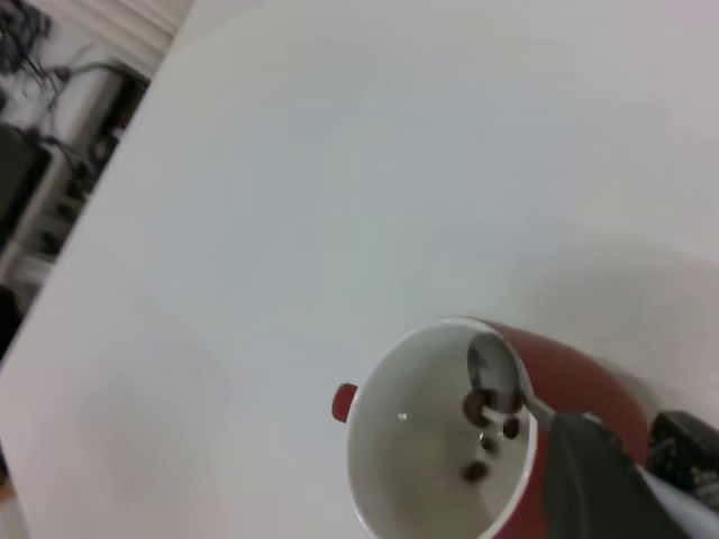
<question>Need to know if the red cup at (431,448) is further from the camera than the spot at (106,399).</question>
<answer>no</answer>
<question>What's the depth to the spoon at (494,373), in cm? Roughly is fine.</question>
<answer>20</answer>
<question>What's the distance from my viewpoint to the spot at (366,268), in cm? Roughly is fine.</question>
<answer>39</answer>
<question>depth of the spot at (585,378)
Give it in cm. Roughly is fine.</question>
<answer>23</answer>
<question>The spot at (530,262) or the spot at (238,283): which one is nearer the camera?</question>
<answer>spot at (530,262)</answer>
